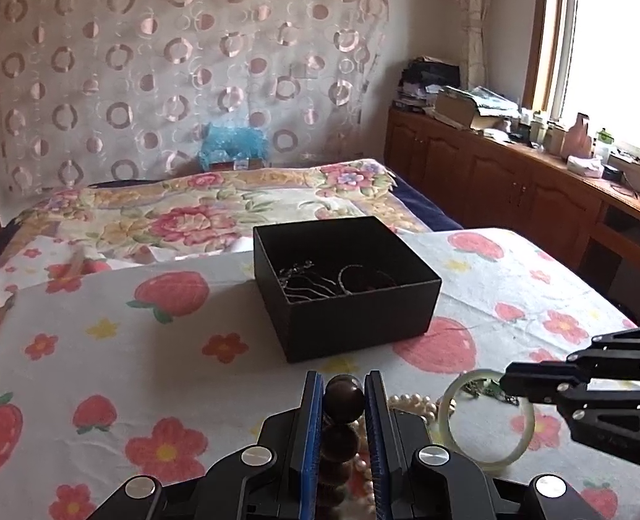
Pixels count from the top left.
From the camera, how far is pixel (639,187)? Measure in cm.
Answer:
118.4 centimetres
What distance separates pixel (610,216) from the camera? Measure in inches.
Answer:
42.7 inches
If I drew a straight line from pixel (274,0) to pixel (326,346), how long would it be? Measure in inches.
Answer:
82.7 inches
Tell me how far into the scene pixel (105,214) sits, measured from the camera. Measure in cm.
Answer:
113.8 centimetres
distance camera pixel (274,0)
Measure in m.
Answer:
1.734 metres
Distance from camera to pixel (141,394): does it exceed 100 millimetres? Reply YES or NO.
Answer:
YES
